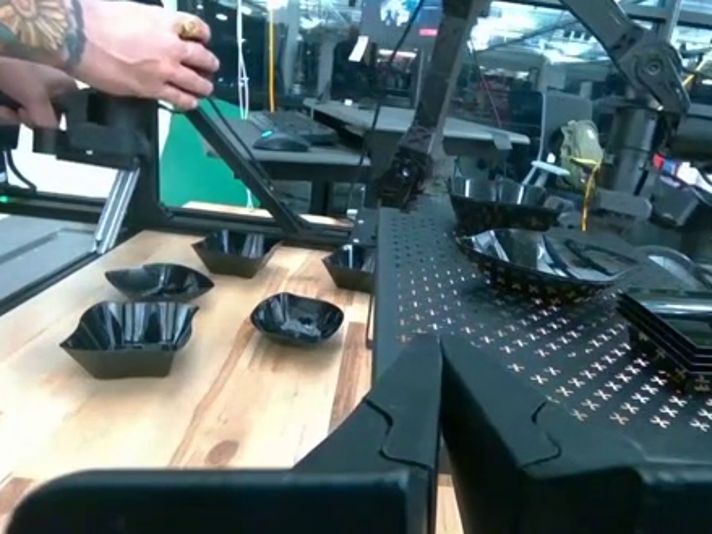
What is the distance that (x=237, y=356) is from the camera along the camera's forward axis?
0.469 metres

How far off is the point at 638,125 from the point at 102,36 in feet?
1.787

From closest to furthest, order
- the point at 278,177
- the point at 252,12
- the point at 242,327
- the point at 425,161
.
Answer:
the point at 242,327, the point at 425,161, the point at 278,177, the point at 252,12

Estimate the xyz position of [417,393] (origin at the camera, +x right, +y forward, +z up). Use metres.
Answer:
(0.009, 0.076, -0.018)

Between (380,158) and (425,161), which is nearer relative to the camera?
(425,161)

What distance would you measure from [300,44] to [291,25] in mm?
141

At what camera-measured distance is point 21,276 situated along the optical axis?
1.923 ft

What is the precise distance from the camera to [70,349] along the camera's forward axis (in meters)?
0.401

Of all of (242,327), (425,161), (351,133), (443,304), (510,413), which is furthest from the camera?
(351,133)

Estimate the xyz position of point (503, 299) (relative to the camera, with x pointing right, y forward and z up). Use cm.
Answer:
(8.2, 28.6, -1.8)

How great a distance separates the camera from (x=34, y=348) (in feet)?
1.486

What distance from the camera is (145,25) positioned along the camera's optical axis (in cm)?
40.9

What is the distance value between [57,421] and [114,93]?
242 mm

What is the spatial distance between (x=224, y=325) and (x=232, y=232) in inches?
8.49

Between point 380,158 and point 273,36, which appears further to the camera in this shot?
point 273,36

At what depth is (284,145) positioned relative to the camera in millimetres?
1178

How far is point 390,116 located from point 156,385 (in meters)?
1.012

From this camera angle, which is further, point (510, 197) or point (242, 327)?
point (242, 327)

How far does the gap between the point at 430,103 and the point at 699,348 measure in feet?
1.812

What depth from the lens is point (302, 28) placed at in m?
3.507

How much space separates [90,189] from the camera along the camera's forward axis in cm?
86.4

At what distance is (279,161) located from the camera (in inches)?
45.10

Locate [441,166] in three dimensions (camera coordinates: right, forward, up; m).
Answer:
(0.121, 0.727, 0.141)
